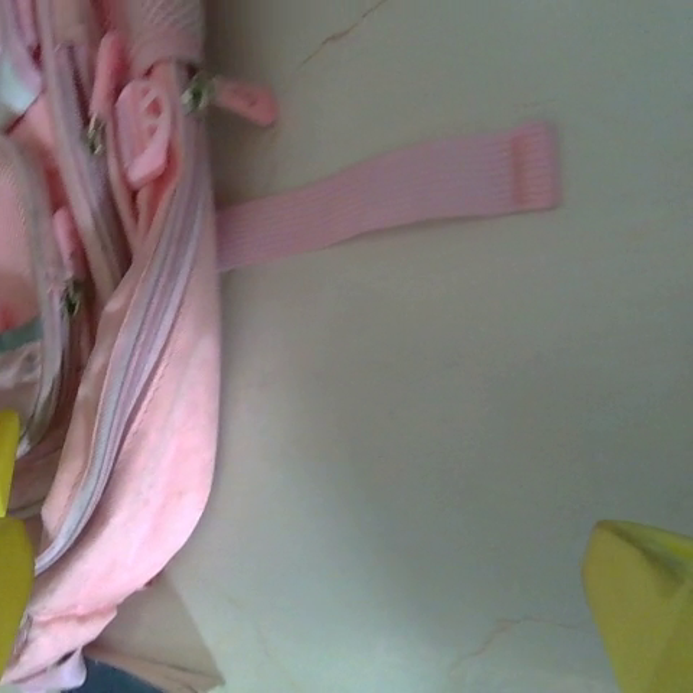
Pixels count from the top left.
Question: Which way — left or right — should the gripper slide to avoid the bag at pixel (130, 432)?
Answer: right

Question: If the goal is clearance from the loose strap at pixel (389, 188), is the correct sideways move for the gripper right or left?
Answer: left

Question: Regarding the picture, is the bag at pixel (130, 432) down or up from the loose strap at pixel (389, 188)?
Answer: down

